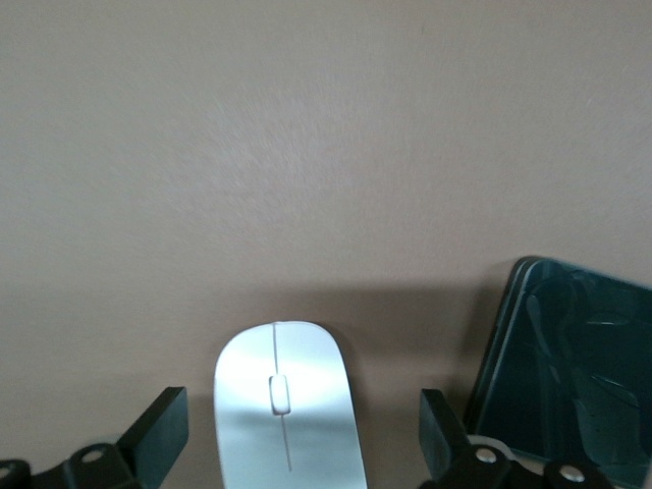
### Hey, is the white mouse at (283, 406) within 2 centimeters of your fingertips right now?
Yes

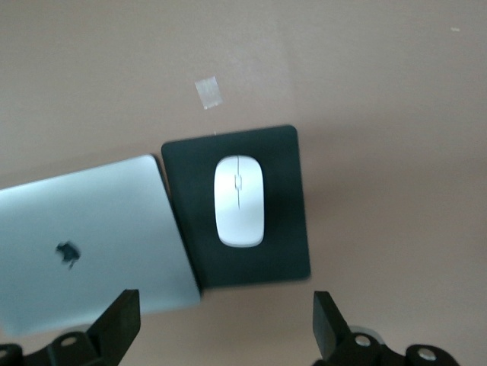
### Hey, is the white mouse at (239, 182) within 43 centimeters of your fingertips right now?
Yes

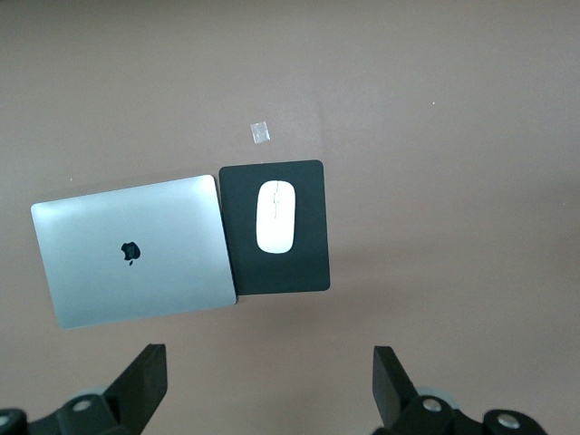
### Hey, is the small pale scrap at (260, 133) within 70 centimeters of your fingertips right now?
Yes

